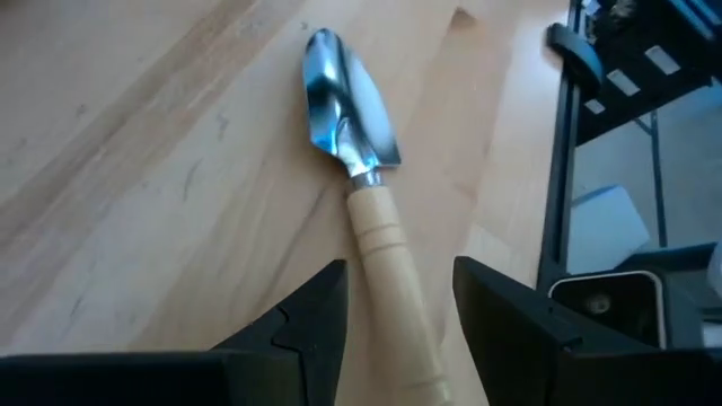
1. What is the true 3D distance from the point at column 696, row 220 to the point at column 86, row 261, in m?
About 2.646 metres
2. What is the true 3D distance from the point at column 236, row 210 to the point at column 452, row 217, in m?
About 0.094 metres
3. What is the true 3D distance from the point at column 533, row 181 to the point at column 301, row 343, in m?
About 0.180 metres
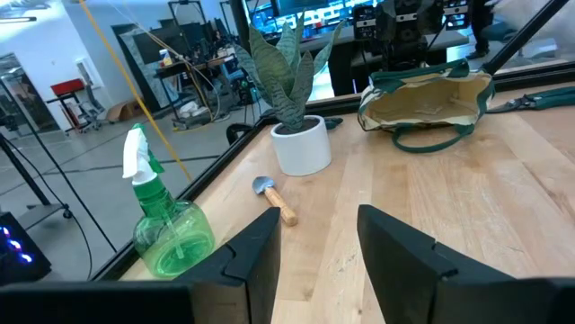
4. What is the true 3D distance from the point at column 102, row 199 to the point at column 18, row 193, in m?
About 1.378 metres
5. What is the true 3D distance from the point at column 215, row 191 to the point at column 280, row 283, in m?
About 0.265 metres
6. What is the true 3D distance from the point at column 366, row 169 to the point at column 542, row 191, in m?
About 0.212 metres
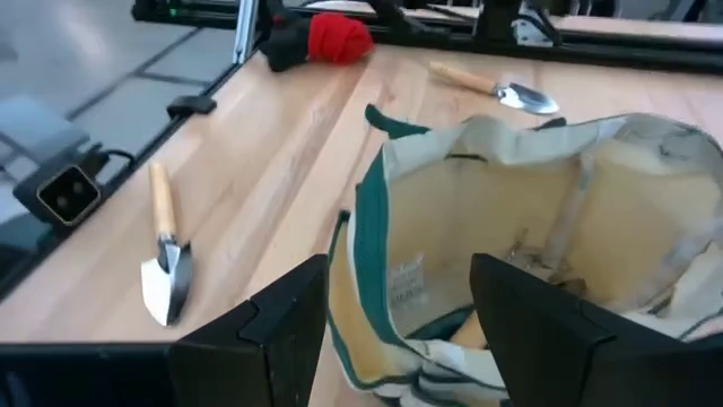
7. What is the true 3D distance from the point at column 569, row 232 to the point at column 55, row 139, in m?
About 0.843 metres
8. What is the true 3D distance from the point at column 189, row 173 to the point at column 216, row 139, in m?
About 0.059 metres
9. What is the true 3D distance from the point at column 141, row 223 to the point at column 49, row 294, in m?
About 0.087 metres
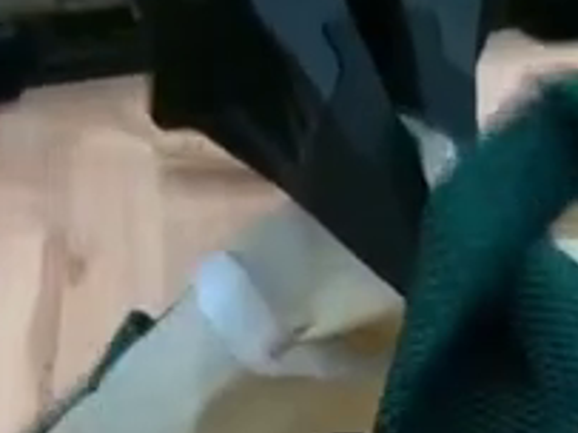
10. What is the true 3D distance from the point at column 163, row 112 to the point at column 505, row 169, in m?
About 0.094 metres
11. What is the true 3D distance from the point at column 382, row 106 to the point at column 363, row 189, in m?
About 0.015 metres
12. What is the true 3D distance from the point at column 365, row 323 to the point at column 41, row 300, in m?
About 0.282 metres
